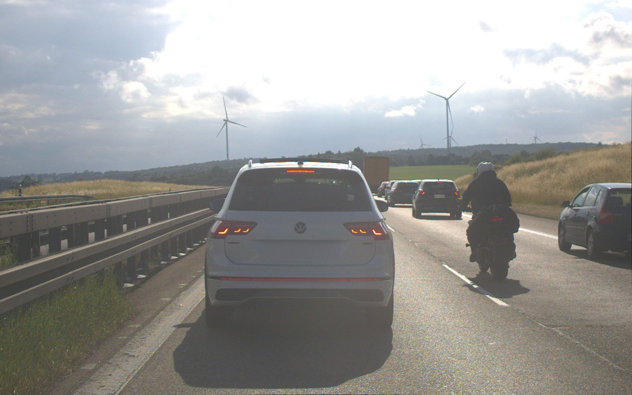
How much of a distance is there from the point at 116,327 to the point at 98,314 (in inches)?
17.6

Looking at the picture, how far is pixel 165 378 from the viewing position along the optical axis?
8509 millimetres

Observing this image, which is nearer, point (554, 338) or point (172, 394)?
point (172, 394)

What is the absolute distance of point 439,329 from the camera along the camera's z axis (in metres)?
11.2

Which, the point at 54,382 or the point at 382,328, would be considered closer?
the point at 54,382

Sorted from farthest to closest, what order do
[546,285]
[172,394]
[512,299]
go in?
[546,285]
[512,299]
[172,394]

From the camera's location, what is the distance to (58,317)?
9.01 metres

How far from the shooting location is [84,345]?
939cm

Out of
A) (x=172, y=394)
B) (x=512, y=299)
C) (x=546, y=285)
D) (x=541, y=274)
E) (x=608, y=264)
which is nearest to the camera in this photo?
(x=172, y=394)

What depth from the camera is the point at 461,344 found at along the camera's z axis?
10252 millimetres

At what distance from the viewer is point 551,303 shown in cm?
1356

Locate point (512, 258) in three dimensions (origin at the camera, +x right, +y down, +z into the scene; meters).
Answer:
(2.75, 0.90, 15.61)

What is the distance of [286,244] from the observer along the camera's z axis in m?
10.1

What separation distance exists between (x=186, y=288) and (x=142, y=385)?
710cm

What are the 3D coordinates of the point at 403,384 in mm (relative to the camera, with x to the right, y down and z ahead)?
(659, 1401, 8311)

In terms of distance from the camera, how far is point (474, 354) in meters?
9.62

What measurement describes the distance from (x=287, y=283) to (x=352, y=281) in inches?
23.5

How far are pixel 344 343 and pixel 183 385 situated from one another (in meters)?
2.40

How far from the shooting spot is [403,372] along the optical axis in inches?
349

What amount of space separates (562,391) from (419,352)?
204cm

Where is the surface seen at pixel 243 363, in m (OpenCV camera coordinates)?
(-0.60, 1.44, 9.59)

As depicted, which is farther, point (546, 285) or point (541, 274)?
point (541, 274)

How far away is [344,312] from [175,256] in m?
11.9
